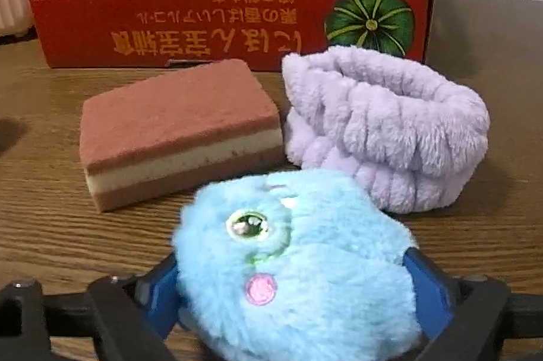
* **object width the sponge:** 10 centimeters
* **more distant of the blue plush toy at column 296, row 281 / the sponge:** The sponge
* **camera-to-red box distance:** 30 centimeters
